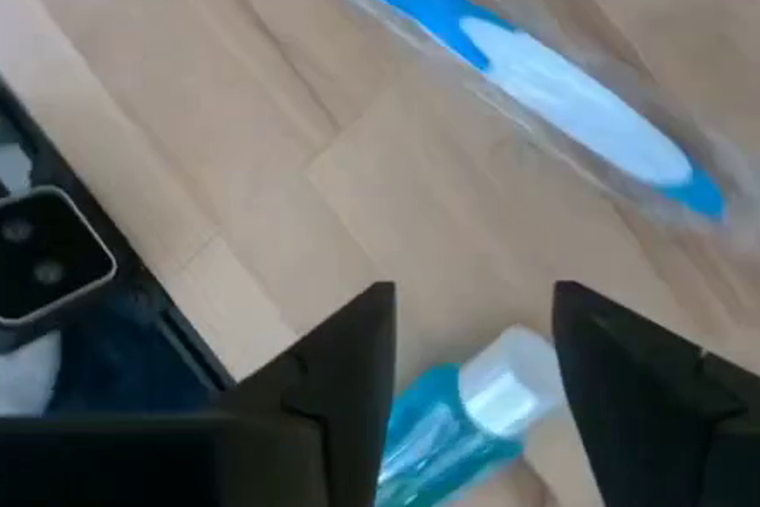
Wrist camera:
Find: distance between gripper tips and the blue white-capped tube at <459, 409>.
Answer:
7.9 cm
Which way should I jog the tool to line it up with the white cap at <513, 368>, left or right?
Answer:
right
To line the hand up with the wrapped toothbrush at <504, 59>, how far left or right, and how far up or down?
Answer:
right: 0.9 cm, up: 4.2 cm
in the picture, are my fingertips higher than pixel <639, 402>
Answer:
yes
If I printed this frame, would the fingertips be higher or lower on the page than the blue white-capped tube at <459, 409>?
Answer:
higher
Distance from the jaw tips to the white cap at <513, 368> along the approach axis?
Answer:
3.9 cm
